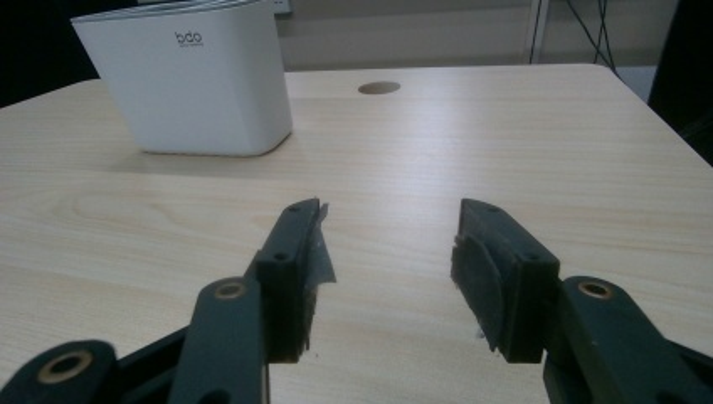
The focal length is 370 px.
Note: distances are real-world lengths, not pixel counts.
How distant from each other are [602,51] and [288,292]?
167.6cm

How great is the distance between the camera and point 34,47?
3.997ft

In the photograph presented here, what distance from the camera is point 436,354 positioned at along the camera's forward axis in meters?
0.144

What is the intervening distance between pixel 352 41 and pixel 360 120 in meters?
1.417

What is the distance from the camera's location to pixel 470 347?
0.474 ft

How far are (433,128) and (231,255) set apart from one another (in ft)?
0.651

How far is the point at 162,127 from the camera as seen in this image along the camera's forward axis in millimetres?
314

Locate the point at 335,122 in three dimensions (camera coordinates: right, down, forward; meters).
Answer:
(-0.020, -0.077, 0.352)

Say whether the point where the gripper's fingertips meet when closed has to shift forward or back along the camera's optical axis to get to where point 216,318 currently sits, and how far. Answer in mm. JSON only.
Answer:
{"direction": "back", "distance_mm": 50}

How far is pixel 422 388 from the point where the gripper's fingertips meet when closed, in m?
0.067

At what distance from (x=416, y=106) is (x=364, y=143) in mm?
91

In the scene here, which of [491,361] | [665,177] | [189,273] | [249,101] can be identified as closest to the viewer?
[491,361]

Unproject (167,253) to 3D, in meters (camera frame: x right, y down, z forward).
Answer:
(-0.110, 0.030, 0.213)

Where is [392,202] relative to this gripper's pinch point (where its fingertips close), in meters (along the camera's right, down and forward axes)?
(0.014, -0.006, 0.120)

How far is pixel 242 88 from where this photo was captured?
0.891 feet

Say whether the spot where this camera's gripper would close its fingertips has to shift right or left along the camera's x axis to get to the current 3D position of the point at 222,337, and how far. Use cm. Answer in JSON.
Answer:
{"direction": "left", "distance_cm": 3.0}

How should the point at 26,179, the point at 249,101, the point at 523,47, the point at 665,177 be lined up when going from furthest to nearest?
the point at 523,47
the point at 26,179
the point at 249,101
the point at 665,177

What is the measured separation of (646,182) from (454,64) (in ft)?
4.859

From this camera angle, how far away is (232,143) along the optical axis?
0.302 m

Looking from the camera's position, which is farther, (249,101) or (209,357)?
(249,101)

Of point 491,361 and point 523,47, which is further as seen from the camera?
point 523,47

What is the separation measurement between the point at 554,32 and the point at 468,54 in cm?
31.9

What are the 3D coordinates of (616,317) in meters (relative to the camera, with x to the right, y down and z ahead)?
(0.043, 0.019, 0.060)

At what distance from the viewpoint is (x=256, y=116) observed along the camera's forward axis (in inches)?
11.27

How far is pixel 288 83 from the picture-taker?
47.4 centimetres

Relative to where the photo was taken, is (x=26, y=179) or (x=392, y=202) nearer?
(x=392, y=202)

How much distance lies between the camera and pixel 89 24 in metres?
0.269
